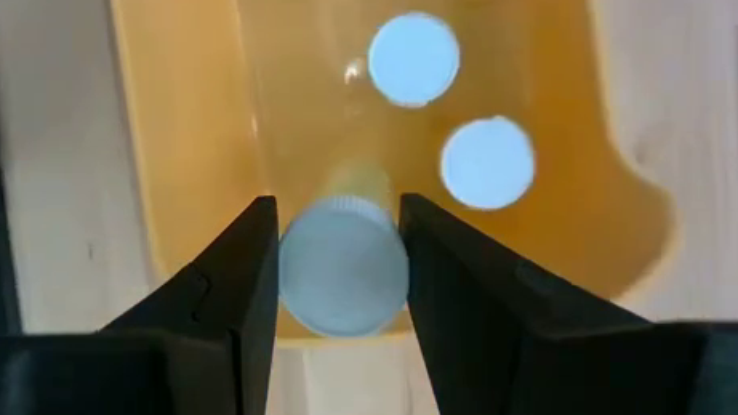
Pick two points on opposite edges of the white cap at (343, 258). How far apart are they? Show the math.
Physical span ≈ 2.7 cm
Opposite edges: (343, 197), (343, 335)
Span in pixels = 335 − 197 = 138 px
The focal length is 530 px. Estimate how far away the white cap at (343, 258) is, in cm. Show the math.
Depth = focal length × physical span ÷ span in pixels = 530 × 2.7 ÷ 138 = 10.4 cm
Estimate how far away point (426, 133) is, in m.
0.213
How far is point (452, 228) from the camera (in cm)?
9.1
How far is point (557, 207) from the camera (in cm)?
16.9
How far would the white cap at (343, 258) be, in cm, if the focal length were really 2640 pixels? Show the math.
Depth = focal length × physical span ÷ span in pixels = 2640 × 2.7 ÷ 138 = 51.7 cm
